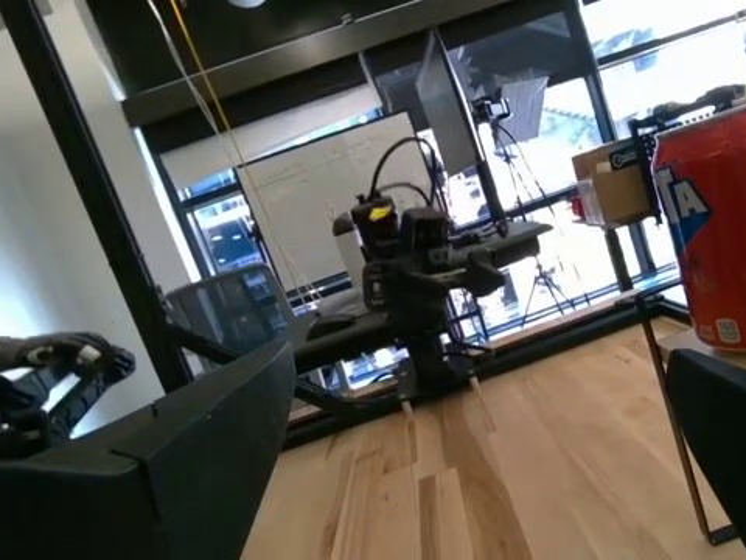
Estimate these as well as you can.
### Is the red canned beverage located at (720, 162) beyond where the jaws end up after a 200 mm advance along their pointing direction?
(A) Yes
(B) No
(B) No

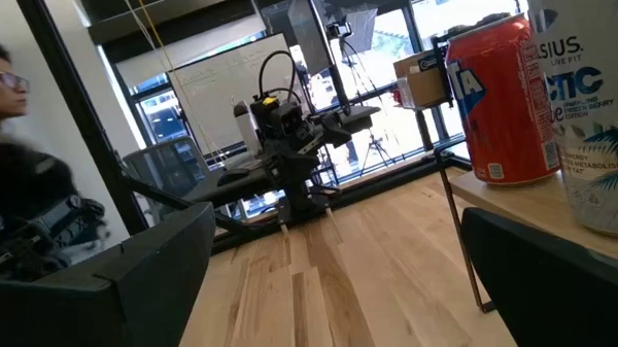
### Is the red can located at (494, 73) beyond where the jaws end up after a 300 mm advance along their pointing direction?
(A) Yes
(B) No
(B) No

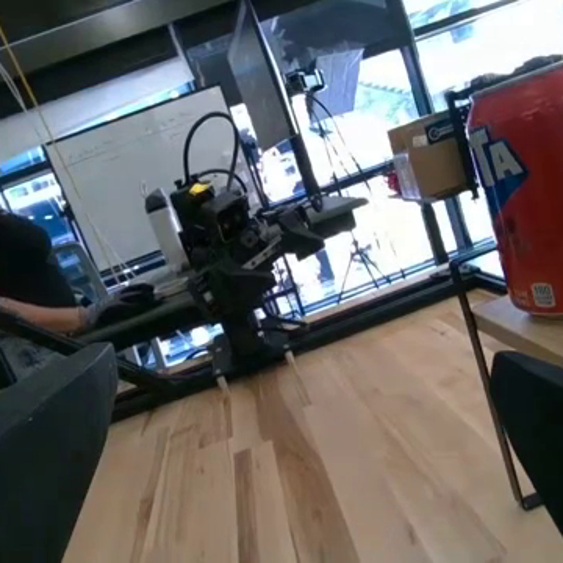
### Is the red can located at (541, 147) beyond where the jaws end up after a 80 mm advance along their pointing direction?
(A) No
(B) Yes
(B) Yes

